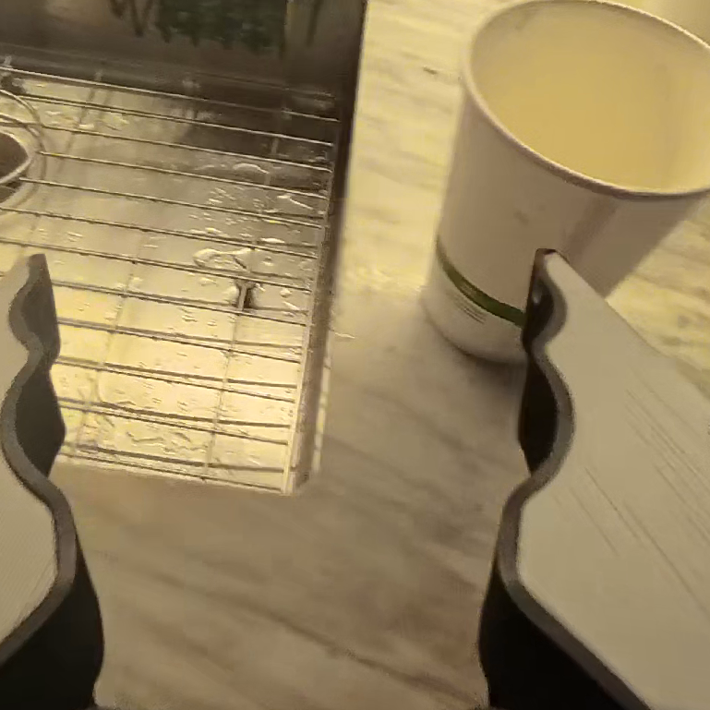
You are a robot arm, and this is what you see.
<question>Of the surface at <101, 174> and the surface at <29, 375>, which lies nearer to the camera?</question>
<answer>Pretty sure it's the surface at <29, 375>.</answer>
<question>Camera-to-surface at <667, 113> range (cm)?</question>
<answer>Maybe 25.5 cm.</answer>
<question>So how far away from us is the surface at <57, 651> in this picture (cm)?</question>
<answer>The camera is 6.8 cm from the surface at <57, 651>.</answer>
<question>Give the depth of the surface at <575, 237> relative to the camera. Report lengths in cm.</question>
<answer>It's 22.3 cm away.</answer>
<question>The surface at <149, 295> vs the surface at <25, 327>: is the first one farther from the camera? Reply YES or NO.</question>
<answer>YES</answer>
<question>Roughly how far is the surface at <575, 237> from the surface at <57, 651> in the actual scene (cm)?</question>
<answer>I get 19.0 cm.</answer>
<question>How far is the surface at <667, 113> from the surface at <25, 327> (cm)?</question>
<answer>Close to 22.6 cm.</answer>
